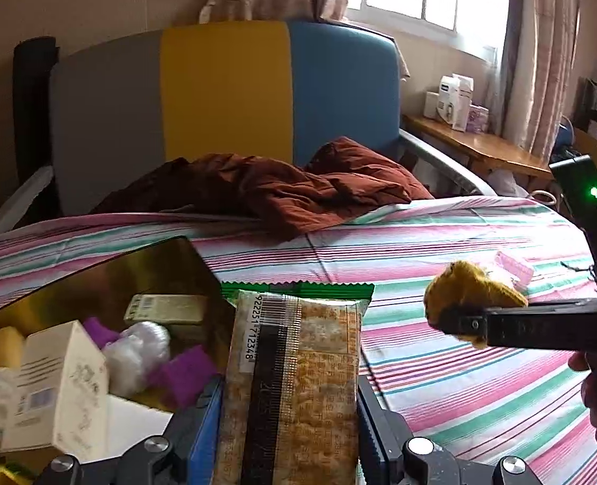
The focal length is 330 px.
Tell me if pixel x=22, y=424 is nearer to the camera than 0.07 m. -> No.
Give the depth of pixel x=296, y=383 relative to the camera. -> Roughly 0.100 m.
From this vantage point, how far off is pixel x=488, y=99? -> Roughly 1.377 m.
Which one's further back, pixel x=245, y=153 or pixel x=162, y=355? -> Pixel x=245, y=153.
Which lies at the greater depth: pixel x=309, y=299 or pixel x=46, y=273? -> Pixel x=46, y=273.
